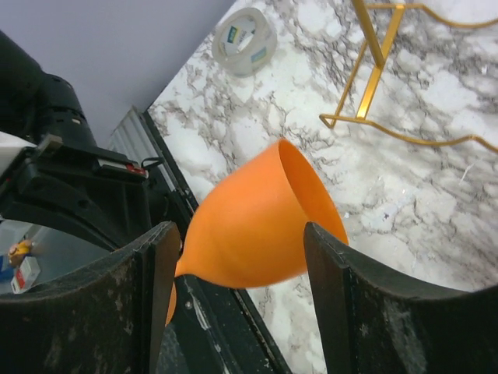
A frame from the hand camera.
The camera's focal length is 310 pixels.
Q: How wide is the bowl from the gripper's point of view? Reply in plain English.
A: Roughly 2.8 inches.
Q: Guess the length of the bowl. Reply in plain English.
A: Around 4.6 inches long.
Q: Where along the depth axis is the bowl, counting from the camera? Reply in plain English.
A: 6.4 inches from the camera.
